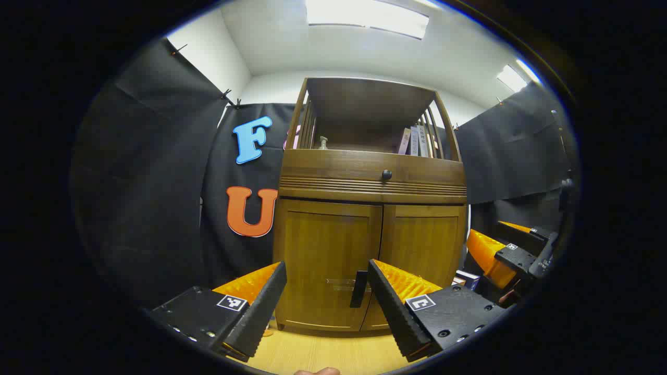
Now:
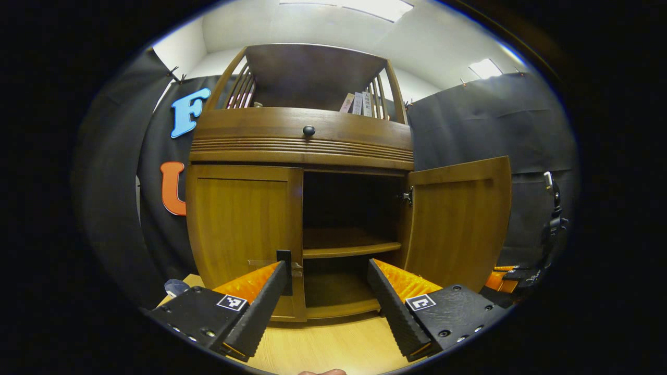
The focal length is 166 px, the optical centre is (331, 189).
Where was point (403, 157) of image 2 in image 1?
[459, 192]
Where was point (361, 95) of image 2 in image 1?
[416, 129]
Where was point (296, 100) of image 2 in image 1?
[355, 133]
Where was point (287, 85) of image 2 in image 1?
[347, 118]
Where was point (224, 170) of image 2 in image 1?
[315, 206]
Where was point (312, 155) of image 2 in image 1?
[389, 196]
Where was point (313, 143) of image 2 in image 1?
[389, 185]
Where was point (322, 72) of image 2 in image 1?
[378, 106]
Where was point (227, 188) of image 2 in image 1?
[317, 221]
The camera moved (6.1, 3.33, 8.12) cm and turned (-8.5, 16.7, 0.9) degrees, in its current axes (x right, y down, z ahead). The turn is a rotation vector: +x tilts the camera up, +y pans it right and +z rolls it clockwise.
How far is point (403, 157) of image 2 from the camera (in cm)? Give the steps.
Same point in image 1: (459, 192)
Lens distortion: too large to triangulate
Depth by eye ≈ 37.1 cm
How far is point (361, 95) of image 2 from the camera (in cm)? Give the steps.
Same point in image 1: (416, 129)
Lens distortion: too large to triangulate
Depth by eye ≈ 60.0 cm
